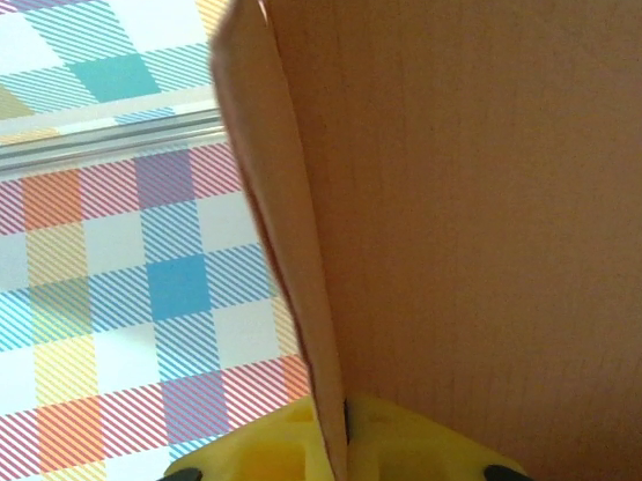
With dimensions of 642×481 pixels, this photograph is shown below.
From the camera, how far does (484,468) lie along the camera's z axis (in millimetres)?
61

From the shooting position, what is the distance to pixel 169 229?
2.306 feet

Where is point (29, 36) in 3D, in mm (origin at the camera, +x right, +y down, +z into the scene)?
(-321, -225, 510)

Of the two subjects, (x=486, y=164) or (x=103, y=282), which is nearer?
(x=486, y=164)

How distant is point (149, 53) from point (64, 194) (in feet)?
0.934

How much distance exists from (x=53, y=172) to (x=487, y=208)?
2.585 feet

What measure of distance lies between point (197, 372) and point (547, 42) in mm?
658

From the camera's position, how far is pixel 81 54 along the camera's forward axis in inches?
21.70

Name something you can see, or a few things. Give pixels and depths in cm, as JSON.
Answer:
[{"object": "box", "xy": [491, 200], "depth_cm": 8.4}]

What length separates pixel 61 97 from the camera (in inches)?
24.42

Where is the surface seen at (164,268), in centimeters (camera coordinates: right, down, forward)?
(-23.4, 4.3, 68.9)

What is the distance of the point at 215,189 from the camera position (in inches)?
28.27

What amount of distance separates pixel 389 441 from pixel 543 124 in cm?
5.9

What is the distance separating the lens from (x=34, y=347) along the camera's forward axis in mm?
663

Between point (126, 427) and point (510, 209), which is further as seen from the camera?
point (126, 427)

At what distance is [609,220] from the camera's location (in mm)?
88

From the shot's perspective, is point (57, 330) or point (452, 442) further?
point (57, 330)

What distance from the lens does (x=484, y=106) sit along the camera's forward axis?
0.247 feet
